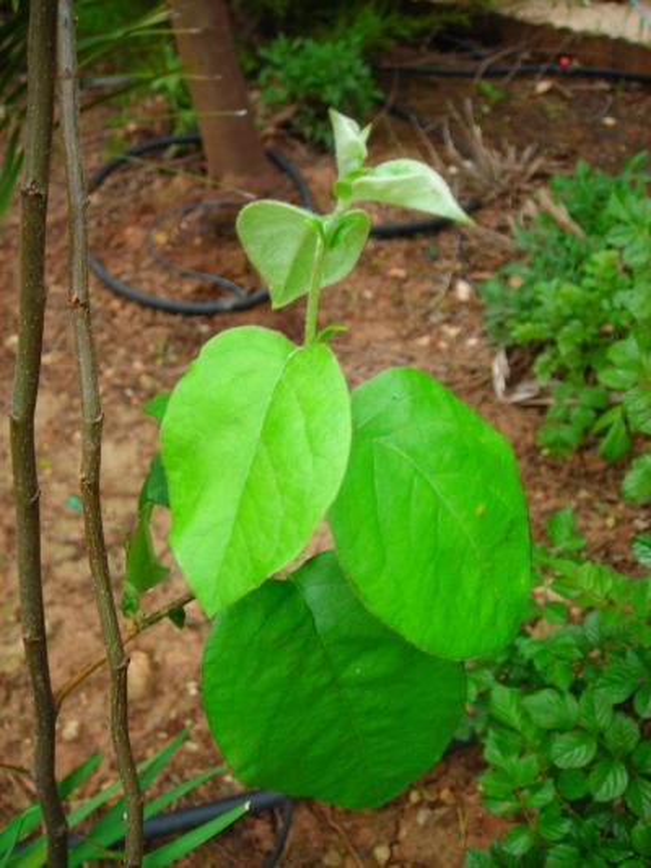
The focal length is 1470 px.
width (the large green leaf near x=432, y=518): 61 mm
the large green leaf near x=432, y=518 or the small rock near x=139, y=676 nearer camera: the large green leaf
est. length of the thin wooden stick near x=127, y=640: 61 mm
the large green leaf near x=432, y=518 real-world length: 93 mm
